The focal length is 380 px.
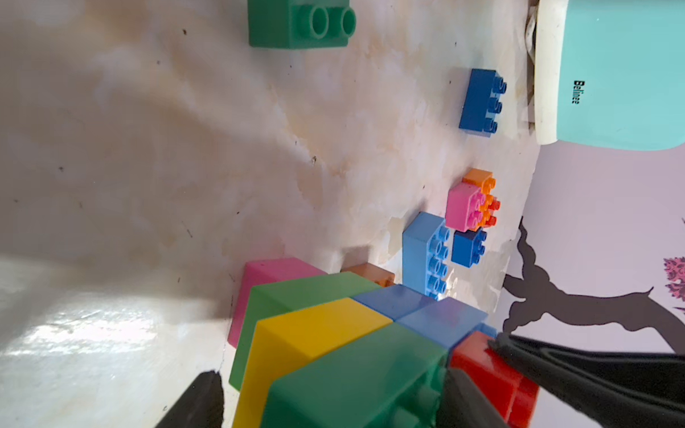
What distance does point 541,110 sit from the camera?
1.709ft

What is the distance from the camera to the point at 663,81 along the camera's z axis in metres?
0.42

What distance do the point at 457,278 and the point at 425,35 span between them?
0.27 m

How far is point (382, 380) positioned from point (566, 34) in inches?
17.93

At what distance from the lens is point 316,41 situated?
0.12m

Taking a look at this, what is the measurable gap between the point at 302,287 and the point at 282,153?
0.159 ft

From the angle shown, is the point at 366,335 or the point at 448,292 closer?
the point at 366,335

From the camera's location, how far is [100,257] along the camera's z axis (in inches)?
3.90

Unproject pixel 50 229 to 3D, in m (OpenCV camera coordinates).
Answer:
(-0.069, 0.003, 0.087)

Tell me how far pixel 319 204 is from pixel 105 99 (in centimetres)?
10.2

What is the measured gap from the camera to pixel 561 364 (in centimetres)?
12.3

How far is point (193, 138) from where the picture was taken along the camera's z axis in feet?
0.37

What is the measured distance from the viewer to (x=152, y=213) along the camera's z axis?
4.24 inches

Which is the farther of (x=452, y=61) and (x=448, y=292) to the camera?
(x=448, y=292)

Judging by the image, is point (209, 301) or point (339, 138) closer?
point (209, 301)

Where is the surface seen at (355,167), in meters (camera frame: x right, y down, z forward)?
(0.007, -0.023, 0.195)

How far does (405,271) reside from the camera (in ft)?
0.93
